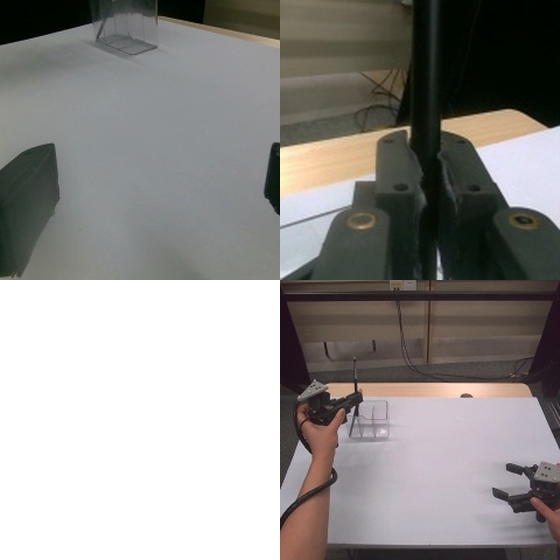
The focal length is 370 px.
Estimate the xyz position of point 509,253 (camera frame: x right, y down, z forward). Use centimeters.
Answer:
(1.5, 2.0, 6.6)

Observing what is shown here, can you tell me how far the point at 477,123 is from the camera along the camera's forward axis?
638 millimetres

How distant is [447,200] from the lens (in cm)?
8.6

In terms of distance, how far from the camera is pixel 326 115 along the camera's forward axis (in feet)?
6.316

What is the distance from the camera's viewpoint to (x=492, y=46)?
1.496 metres

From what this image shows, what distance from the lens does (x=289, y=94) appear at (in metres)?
1.832

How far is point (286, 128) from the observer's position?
1710 millimetres

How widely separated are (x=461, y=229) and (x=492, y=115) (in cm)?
62.2

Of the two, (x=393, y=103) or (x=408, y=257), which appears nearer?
(x=408, y=257)

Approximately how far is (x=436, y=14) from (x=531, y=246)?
0.060m

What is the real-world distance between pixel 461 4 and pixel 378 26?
1.658 feet

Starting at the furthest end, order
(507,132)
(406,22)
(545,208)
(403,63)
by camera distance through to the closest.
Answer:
(403,63)
(406,22)
(507,132)
(545,208)

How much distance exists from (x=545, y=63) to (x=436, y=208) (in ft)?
4.398

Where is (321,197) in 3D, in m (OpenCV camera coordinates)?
(-0.092, 0.053, 0.339)

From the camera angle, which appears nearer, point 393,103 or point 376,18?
point 376,18

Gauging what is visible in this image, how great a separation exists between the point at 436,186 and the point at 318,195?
0.266m

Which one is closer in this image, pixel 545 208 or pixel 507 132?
pixel 545 208

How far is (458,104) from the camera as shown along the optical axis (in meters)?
1.689

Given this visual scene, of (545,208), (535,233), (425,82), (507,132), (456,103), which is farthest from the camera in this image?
(456,103)

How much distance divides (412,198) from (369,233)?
0.014m

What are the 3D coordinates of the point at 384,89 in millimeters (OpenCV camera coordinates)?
(-216, -305, 2234)

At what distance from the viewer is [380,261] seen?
0.198 ft

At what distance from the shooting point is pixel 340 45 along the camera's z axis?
1.680 meters
